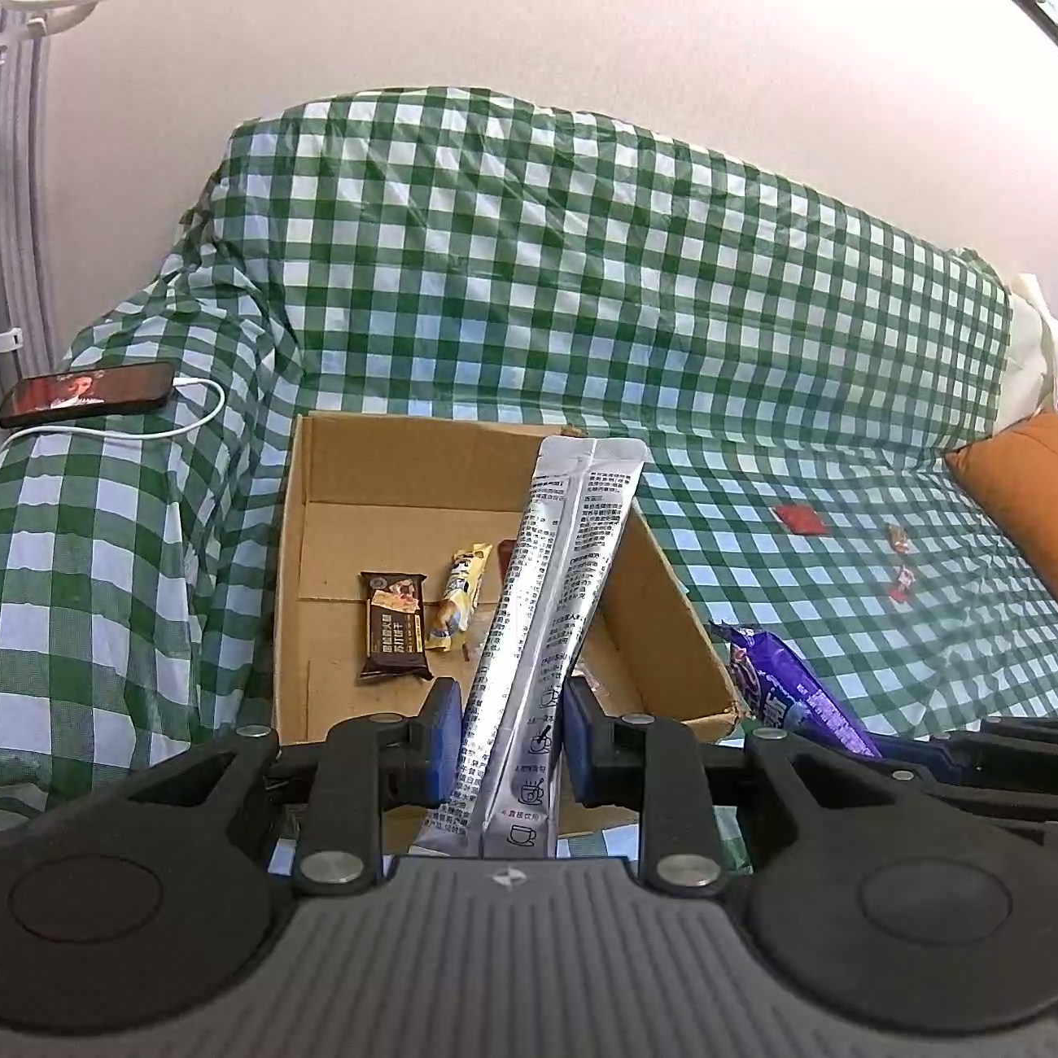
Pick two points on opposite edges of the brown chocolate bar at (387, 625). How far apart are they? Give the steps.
Actual span ≈ 4.6 cm
Endpoints: (366, 625), (424, 625)
Apparent span = 424 − 366 = 58 px
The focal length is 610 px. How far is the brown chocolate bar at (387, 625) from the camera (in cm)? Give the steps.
Depth = focal length × actual span ÷ apparent span = 610 × 4.6 ÷ 58 = 48.4 cm
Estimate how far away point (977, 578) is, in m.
0.76
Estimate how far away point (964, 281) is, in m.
0.86
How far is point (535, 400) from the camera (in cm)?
83.5
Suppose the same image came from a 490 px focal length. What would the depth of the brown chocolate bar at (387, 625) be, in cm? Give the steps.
Depth = focal length × actual span ÷ apparent span = 490 × 4.6 ÷ 58 = 38.9 cm
